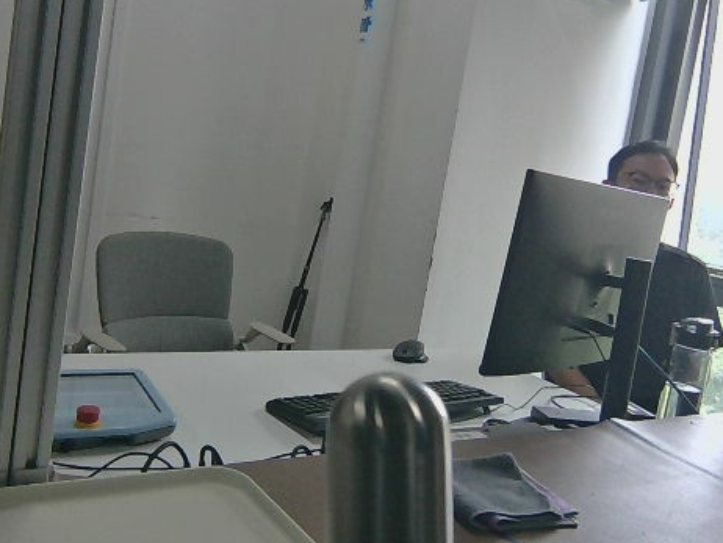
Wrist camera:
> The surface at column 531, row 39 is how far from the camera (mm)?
Around 2519 millimetres
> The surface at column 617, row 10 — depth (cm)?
Around 275.5 centimetres
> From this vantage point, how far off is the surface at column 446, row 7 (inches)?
Around 95.6 inches
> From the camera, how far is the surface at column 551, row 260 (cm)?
Around 114.6 centimetres
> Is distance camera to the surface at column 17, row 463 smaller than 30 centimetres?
No
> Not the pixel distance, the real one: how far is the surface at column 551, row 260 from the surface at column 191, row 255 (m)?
Around 1.329 metres
